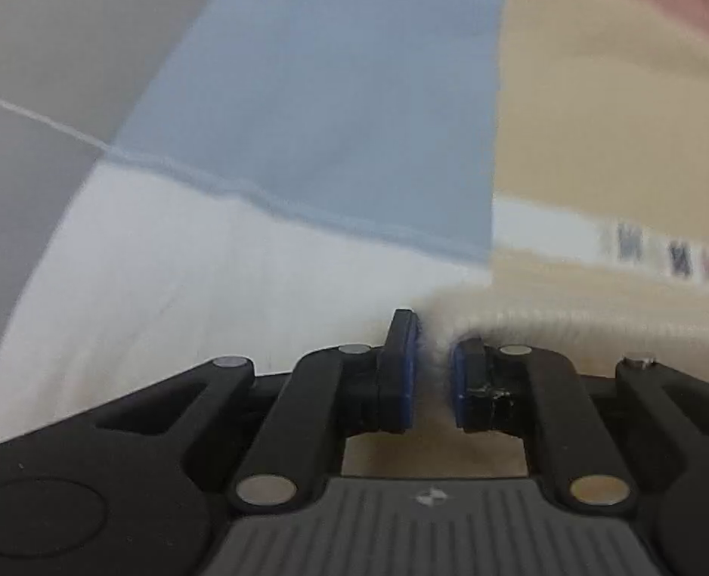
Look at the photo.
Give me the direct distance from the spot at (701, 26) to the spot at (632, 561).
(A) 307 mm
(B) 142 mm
A
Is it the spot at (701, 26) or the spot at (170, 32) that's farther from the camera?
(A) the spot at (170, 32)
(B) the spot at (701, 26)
B
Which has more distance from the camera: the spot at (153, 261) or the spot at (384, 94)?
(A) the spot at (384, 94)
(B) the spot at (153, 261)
A
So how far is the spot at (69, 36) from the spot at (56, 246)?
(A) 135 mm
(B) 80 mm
B
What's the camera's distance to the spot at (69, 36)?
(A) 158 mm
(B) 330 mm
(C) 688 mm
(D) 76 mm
A
